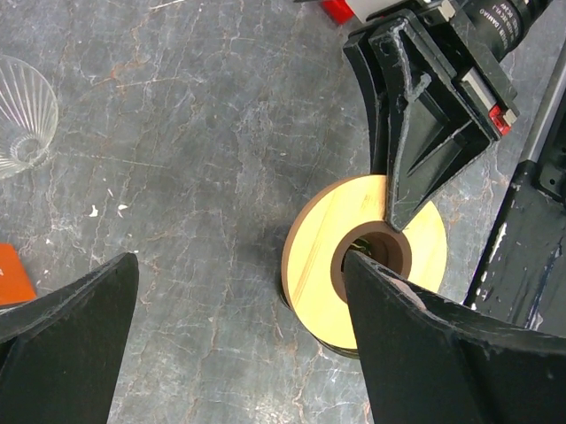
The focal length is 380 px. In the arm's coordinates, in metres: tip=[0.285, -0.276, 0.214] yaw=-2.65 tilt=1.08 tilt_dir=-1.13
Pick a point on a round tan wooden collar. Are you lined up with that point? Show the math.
Round tan wooden collar: at (341, 217)
Where the gripper would land if lowered straight down: (221, 276)
Offset right in the picture ≈ 0.067 m
Offset up in the picture ≈ 0.031 m
Picture right, in the arm's axes = (cos(yaw), sin(yaw)) = (cos(-2.65), sin(-2.65)) = (-0.882, -0.472)
Picture up, in the arm's axes = (-sin(yaw), cos(yaw)) = (0.472, -0.882)
Move = offset right × picture right + offset up × picture up = 0.067 × (-0.882, -0.472) + 0.031 × (0.472, -0.882) = (-0.044, -0.059) m
Target = tip + move = (0.285, -0.276) + (-0.044, -0.059) = (0.241, -0.335) m
Distance to move = √((-0.044)² + (-0.059)²) = 0.074 m
Lined up (within 0.02 m)? 0.074 ≥ 0.02, so no
